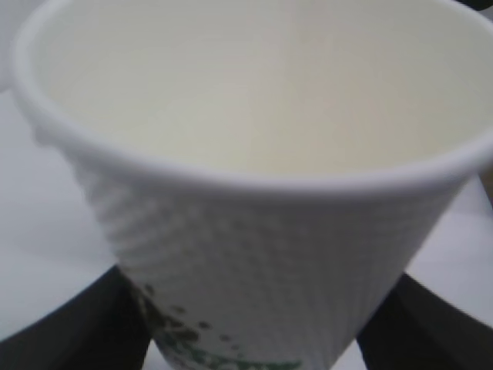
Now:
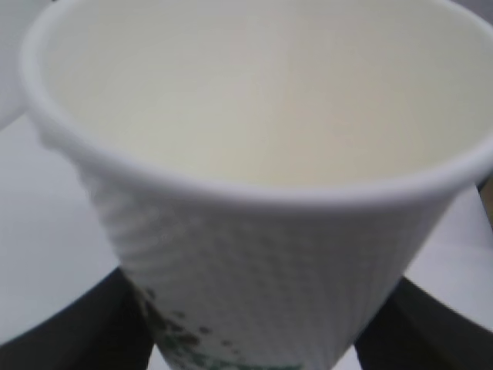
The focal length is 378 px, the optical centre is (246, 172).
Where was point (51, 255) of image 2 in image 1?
[25, 208]
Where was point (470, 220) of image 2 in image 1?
[466, 190]
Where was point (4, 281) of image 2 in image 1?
out of view
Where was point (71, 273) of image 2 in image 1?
[44, 225]
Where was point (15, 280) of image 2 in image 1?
out of view
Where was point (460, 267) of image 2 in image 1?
[455, 232]
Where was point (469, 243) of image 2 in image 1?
[465, 210]
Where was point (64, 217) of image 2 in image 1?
[43, 176]
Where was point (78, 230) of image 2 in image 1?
[56, 188]
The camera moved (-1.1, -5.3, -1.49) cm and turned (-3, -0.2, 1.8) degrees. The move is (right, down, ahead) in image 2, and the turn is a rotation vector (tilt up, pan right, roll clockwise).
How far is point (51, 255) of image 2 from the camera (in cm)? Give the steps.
Match in image 1: (25, 208)
Lens distortion: small
Corrected for the turn = (25, 208) rotated by (3, 0.2, -1.8) degrees = (29, 195)
Shift in y = 195 - 255 = -60 px
Pixels from centre = 195 - 172 = 23 px
Depth = (focal length * move down - pixels from centre * move ahead) / shift = (378 * (-5.3) - 23 * (-1.49)) / (-60) = (-2003.4 - (-34.27)) / (-60) = -1969.13 / (-60) = 32.8 cm
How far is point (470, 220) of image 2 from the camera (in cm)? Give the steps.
Match in image 1: (466, 190)
Lens distortion: small
Corrected for the turn = (466, 190) rotated by (3, 0.2, -1.8) degrees = (468, 163)
Shift in y = 163 - 220 = -57 px
Pixels from centre = 163 - 172 = -9 px
Depth = (focal length * move down - pixels from centre * move ahead) / shift = (378 * (-5.3) - (-9) * (-1.49)) / (-57) = (-2003.4 - 13.41) / (-57) = -2016.81 / (-57) = 35.4 cm
